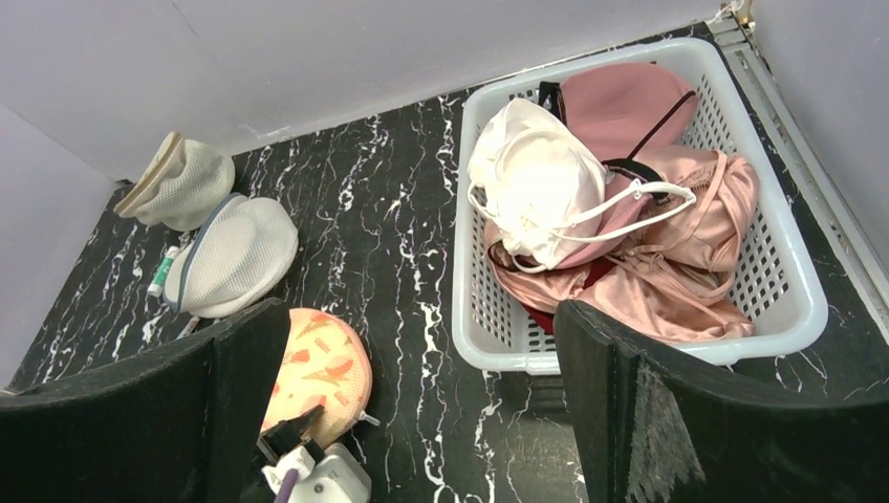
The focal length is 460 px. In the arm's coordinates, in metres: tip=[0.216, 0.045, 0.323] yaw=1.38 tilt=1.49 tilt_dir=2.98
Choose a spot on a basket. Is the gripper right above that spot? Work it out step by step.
Basket: at (501, 341)
Where the gripper would land: (555, 469)
Gap right in the image ~ -0.029 m
Gap up in the image ~ 0.109 m
Image right, in the arm's axes = (cos(yaw), sin(yaw)) = (cos(1.38), sin(1.38)) = (0.190, 0.982)
Image up, in the arm's axes = (-sin(yaw), cos(yaw)) = (-0.982, 0.190)
Move = gap right * image right + gap up * image up = -0.029 * (0.190, 0.982) + 0.109 * (-0.982, 0.190) = (-0.113, -0.008) m
Goal = tip + move = (0.216, 0.045) + (-0.113, -0.008) = (0.103, 0.037) m
Length of the move = sqrt((-0.113)**2 + (-0.008)**2) = 0.113 m
Lined up (within 0.02 m)? 0.113 >= 0.02, so no
